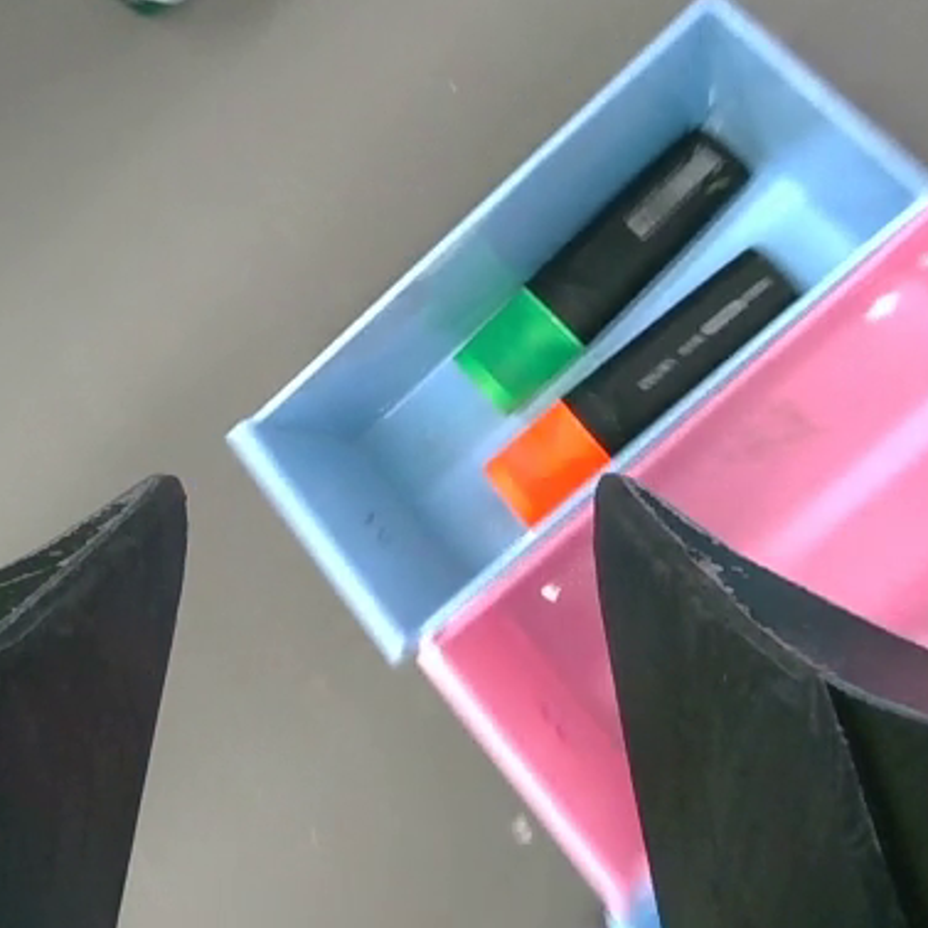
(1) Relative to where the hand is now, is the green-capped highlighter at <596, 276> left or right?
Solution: Right.
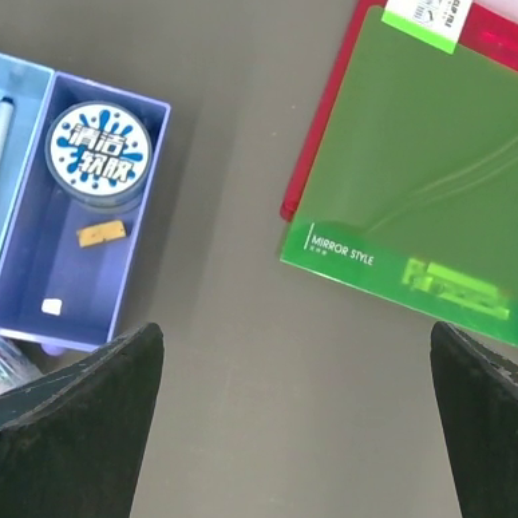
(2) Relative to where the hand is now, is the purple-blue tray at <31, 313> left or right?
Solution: Left.
